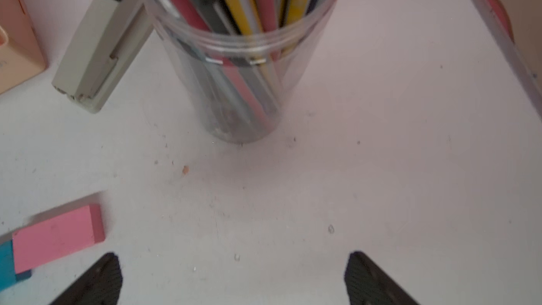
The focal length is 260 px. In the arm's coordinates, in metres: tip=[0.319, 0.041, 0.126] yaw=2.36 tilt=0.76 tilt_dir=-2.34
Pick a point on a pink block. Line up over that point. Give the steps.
Pink block: pixel (55, 239)
Spot straight below the gripper: (241, 232)
Error right in the image: about -0.140 m
Error up in the image: about -0.005 m
Image right, in the arm's axes = (cos(yaw), sin(yaw)) = (cos(2.36), sin(2.36)) = (-0.710, 0.704)
Image up, in the arm's axes = (-sin(yaw), cos(yaw)) = (-0.704, -0.710)
Move = error right * image right + error up * image up = -0.140 * (-0.710, 0.704) + (-0.005) * (-0.704, -0.710) = (0.103, -0.095) m
Goal = tip + move = (0.319, 0.041) + (0.103, -0.095) = (0.422, -0.054) m
Distance to move = sqrt(0.103^2 + (-0.095)^2) = 0.140 m
Lined up to begin with (within 0.02 m)? 0.140 >= 0.02, so no
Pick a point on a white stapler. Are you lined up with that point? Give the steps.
White stapler: pixel (103, 49)
Spot straight below the gripper: (241, 232)
Error right in the image: about -0.117 m
Error up in the image: about 0.136 m
Image right, in the arm's axes = (cos(yaw), sin(yaw)) = (cos(2.36), sin(2.36)) = (-0.710, 0.704)
Image up, in the arm's axes = (-sin(yaw), cos(yaw)) = (-0.704, -0.710)
Move = error right * image right + error up * image up = -0.117 * (-0.710, 0.704) + 0.136 * (-0.704, -0.710) = (-0.013, -0.179) m
Goal = tip + move = (0.319, 0.041) + (-0.013, -0.179) = (0.306, -0.138) m
Distance to move = sqrt((-0.013)^2 + (-0.179)^2) = 0.179 m
Lined up (within 0.02 m)? 0.179 >= 0.02, so no
